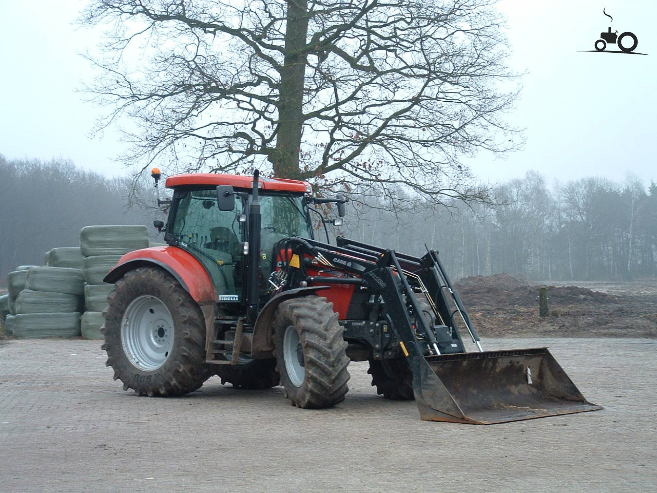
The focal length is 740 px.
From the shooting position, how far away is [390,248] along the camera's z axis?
7.90 meters

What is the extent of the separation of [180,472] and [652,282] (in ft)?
181

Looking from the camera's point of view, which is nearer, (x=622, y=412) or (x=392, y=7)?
(x=622, y=412)

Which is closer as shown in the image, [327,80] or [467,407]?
[467,407]

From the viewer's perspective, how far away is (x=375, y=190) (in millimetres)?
19812

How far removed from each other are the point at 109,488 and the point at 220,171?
1448 centimetres

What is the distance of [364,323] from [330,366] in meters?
0.86

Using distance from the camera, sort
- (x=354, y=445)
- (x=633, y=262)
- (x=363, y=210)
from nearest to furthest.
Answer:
1. (x=354, y=445)
2. (x=363, y=210)
3. (x=633, y=262)

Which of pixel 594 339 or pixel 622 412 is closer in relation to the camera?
pixel 622 412

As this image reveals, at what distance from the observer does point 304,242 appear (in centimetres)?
859

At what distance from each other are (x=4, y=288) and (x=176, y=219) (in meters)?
43.5

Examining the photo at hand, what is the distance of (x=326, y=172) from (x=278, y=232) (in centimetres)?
1061

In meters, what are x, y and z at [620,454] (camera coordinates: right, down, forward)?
(2.19, 1.56, 5.54)

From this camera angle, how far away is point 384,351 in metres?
7.85

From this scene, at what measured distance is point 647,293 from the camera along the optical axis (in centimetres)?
3456

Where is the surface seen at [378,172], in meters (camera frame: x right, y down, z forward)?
(1.33, -1.96, 19.61)

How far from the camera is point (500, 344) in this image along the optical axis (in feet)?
53.1

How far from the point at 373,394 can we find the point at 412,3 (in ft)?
42.8

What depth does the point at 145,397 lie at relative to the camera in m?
8.91

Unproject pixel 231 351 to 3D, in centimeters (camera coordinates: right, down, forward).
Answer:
(-112, 121, 852)

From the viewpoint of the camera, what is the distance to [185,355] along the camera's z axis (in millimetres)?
8547

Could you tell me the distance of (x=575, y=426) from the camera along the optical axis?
6.66 metres

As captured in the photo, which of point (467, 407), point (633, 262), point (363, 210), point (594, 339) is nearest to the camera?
point (467, 407)
